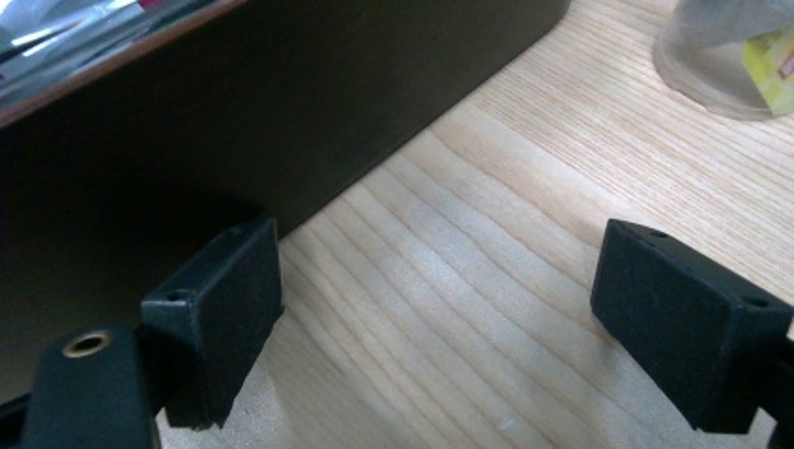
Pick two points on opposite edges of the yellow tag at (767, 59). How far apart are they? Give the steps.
Physical span ≈ 2.2 cm
Opposite edges: (767, 34), (767, 105)
Apparent span = 105 − 34 = 71 px
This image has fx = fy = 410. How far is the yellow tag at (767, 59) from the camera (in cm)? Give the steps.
Distance from the camera = focal length × physical span / apparent span = 410 × 2.2 / 71 = 12.7 cm
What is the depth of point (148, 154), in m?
0.063
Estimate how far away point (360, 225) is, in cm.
11.4
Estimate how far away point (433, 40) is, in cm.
9.9
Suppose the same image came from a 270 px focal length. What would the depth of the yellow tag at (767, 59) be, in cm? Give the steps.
Distance from the camera = focal length × physical span / apparent span = 270 × 2.2 / 71 = 8.4 cm
